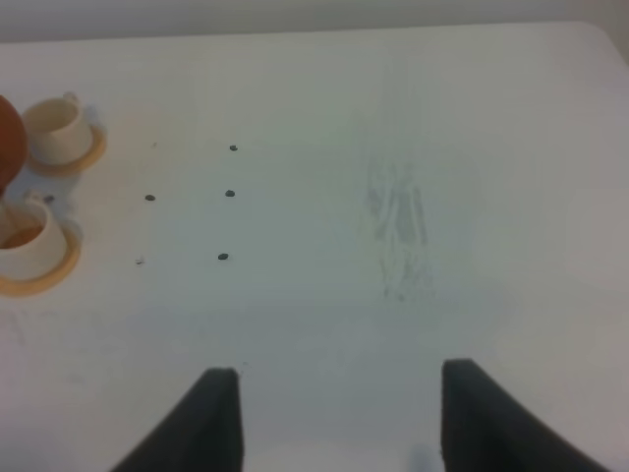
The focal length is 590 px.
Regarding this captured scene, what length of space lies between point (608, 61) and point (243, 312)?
462mm

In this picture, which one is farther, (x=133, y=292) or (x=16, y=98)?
(x=16, y=98)

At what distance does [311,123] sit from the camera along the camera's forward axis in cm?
55.6

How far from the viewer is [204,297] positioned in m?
0.422

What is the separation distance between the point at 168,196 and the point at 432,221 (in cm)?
21.8

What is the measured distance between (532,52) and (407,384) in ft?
1.367

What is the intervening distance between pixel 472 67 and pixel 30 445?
51.2 cm

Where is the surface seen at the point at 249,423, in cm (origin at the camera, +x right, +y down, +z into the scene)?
(-3.8, 11.0, 35.6)

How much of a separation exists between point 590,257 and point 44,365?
1.261 feet

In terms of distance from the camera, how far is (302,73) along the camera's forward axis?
0.614 meters

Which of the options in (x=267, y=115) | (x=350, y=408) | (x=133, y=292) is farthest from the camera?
(x=267, y=115)

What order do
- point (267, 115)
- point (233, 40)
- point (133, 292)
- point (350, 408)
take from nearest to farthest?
point (350, 408)
point (133, 292)
point (267, 115)
point (233, 40)

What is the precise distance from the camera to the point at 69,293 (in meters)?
0.429

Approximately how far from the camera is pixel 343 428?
352mm

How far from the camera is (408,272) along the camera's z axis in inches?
16.92

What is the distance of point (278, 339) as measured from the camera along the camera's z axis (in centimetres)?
39.5

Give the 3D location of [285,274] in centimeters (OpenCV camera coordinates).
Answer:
(-2.0, 2.6, 43.3)

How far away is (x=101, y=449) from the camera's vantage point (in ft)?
1.144

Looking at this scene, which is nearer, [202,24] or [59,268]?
[59,268]

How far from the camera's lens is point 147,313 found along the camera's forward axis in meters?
0.414

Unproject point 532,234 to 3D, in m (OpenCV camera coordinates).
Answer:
(0.166, -0.004, 0.450)

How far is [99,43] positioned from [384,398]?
1.717ft

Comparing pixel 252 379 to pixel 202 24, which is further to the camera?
pixel 202 24
